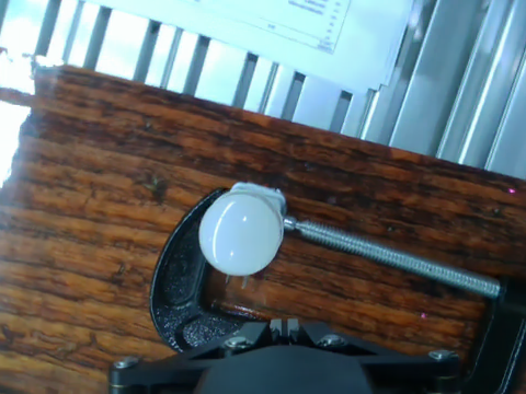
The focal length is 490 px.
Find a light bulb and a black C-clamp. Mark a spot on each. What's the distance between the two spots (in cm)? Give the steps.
Light bulb: pixel (237, 232), depth ≈ 28.1 cm
Black C-clamp: pixel (176, 301), depth ≈ 38.7 cm
Offset across the image ≈ 8.6 cm
Depth offset = 38.7 - 28.1 = 10.6 cm
Straight-line distance = √(offset across the image² + depth offset²) = √(8.6² + 10.6²) = 13.6 cm
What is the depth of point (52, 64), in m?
0.387
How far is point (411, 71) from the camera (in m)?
0.387
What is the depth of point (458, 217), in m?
0.394
